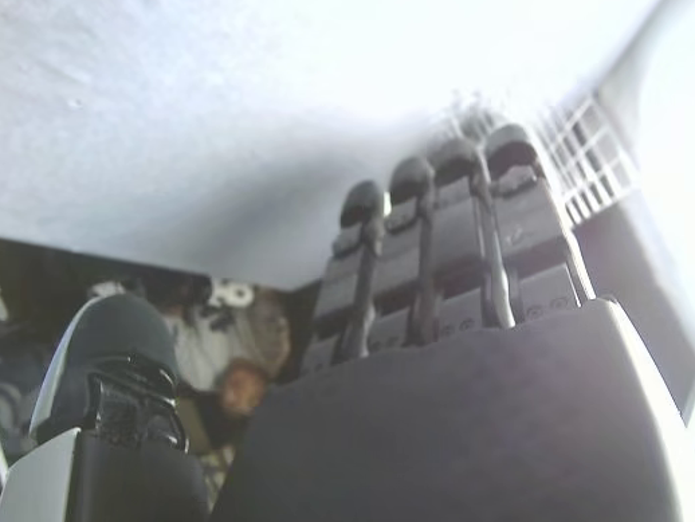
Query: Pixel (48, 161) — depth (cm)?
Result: 28.5 cm.
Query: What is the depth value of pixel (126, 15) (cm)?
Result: 21.6 cm.
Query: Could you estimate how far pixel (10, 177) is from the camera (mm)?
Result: 283 mm.
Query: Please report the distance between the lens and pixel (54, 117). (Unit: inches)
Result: 10.0 in.
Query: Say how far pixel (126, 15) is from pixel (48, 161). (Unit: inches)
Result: 4.7 in.
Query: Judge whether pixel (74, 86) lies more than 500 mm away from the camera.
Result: No.
